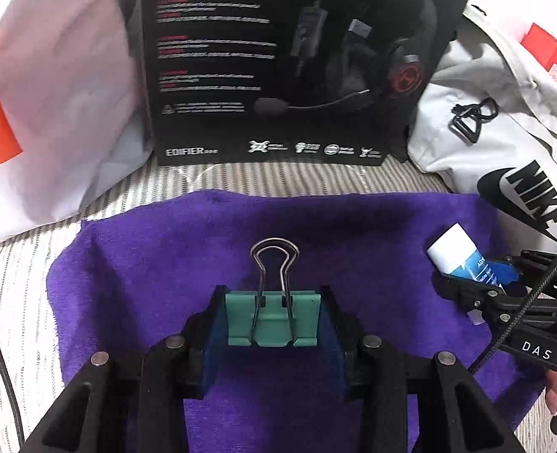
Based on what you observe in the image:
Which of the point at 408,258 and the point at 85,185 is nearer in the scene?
the point at 85,185

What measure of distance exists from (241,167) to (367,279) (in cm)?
12.8

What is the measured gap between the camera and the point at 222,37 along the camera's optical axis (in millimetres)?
116

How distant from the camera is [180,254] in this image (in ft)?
0.43

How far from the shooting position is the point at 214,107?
155 mm

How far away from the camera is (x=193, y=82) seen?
0.448 feet

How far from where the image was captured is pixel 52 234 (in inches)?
5.40

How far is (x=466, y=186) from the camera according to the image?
20.3 cm

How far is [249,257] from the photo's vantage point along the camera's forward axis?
14.7cm

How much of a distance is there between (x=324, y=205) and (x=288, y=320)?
73 millimetres

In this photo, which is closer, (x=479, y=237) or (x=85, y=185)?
(x=85, y=185)

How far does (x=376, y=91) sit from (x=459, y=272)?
0.14m

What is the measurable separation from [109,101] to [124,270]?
3.93 inches

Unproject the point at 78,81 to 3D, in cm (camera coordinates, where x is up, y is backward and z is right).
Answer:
(7.3, -8.4, -9.9)

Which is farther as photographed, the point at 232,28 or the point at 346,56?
the point at 346,56

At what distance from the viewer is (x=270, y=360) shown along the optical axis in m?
0.12

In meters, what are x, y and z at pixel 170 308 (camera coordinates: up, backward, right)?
(-0.044, -0.126, -0.058)

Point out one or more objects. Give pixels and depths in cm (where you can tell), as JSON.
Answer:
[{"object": "balm tube", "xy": [457, 254], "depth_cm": 15.1}, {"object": "purple towel", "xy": [193, 254], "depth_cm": 13.4}, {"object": "striped bedsheet", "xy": [4, 313]}, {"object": "green binder clip", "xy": [273, 319], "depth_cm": 10.4}, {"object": "black headset box", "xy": [289, 48], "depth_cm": 12.9}, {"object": "white shopping bag", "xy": [50, 82]}]
